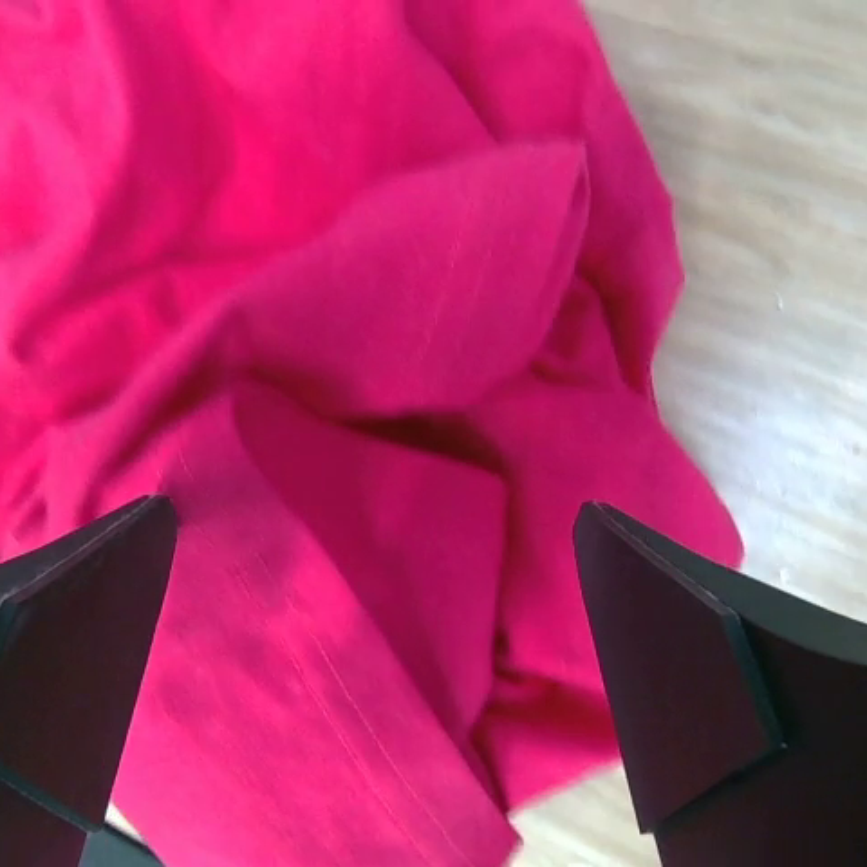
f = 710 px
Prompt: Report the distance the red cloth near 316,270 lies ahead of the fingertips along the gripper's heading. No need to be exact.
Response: 2 inches

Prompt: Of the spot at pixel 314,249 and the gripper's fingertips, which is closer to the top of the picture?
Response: The spot at pixel 314,249

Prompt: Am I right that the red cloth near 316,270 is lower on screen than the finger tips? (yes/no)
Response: No

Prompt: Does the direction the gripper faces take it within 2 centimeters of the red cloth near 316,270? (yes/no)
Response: No

